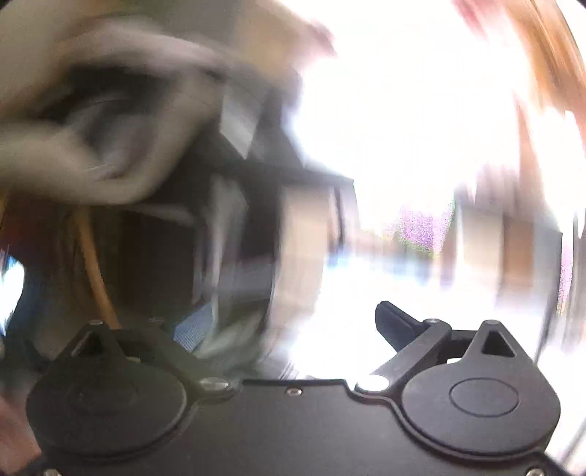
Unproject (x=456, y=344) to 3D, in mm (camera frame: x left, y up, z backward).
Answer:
(-54, -35, -76)

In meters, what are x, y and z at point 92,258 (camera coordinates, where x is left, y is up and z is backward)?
(0.394, -0.031, -0.421)

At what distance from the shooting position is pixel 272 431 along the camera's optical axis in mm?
43

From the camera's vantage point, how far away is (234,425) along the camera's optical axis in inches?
1.74

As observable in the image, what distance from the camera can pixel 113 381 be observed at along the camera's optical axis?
4.9 centimetres

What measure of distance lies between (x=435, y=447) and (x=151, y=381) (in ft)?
0.207

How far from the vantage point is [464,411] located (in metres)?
0.041

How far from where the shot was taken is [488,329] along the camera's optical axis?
7.4cm

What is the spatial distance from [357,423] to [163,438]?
0.038 meters

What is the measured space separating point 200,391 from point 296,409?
2.2 centimetres

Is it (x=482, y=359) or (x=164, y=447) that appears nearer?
(x=164, y=447)

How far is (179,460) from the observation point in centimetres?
3.3

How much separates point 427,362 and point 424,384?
0.059 feet

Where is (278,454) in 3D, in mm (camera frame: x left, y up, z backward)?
(3, -38, -38)

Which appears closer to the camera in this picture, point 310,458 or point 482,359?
point 310,458

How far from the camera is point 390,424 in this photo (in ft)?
0.144

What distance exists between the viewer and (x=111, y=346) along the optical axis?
0.212ft

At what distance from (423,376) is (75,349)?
102mm

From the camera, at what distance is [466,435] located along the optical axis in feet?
0.115
